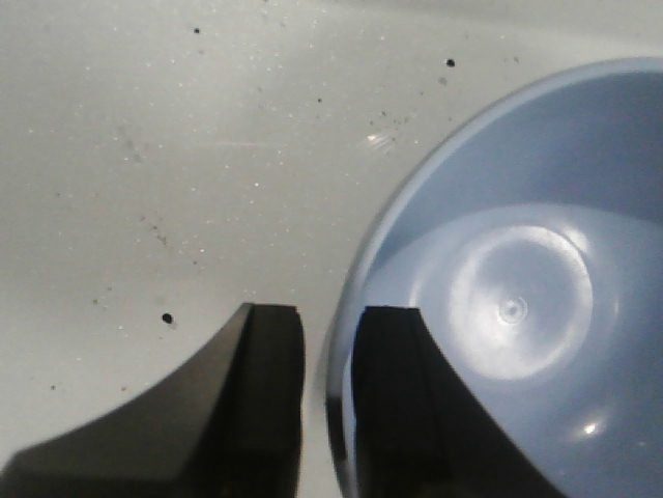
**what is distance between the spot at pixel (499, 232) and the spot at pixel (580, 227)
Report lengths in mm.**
25 millimeters

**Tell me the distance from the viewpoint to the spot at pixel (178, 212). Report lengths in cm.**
15.1 centimeters

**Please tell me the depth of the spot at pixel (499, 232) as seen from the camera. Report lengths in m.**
0.159 meters

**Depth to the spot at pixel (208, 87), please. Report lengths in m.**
0.149 meters

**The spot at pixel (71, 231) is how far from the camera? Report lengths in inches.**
5.8 inches

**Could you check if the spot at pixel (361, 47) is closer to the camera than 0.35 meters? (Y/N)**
Y

